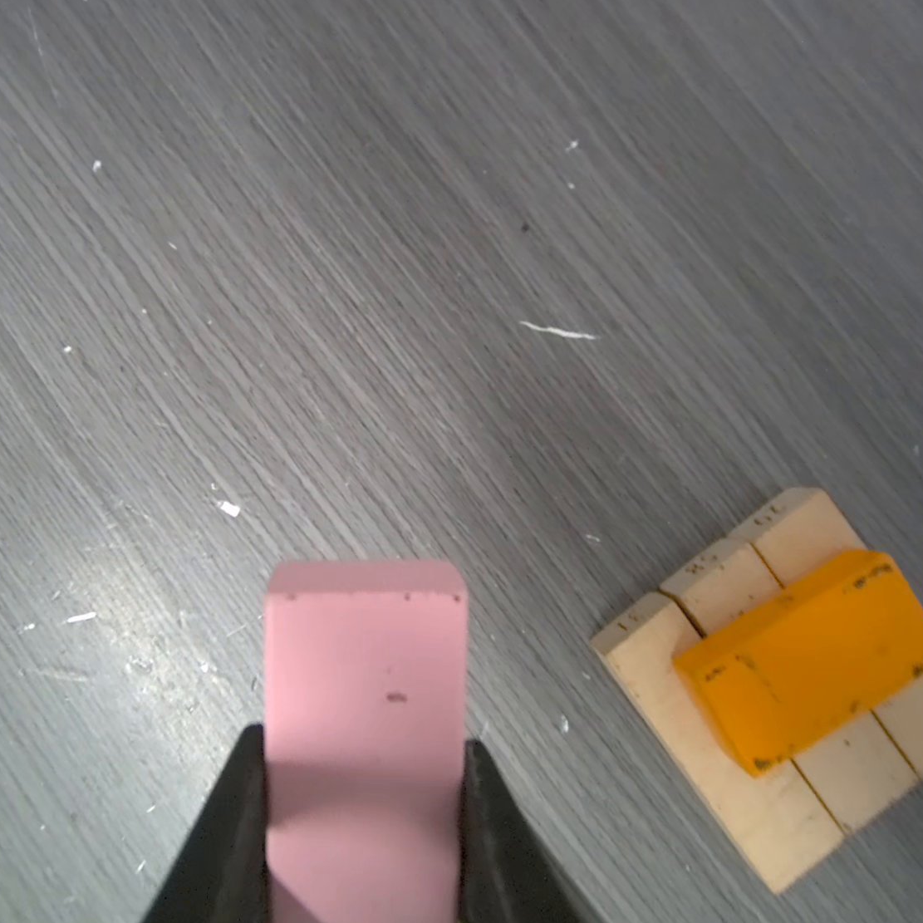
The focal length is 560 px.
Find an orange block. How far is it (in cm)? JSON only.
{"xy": [810, 669], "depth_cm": 14.1}
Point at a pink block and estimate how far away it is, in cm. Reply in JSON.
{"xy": [366, 685], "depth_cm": 7.8}
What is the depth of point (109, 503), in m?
0.178
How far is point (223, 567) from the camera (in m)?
0.175
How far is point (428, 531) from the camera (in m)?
0.173
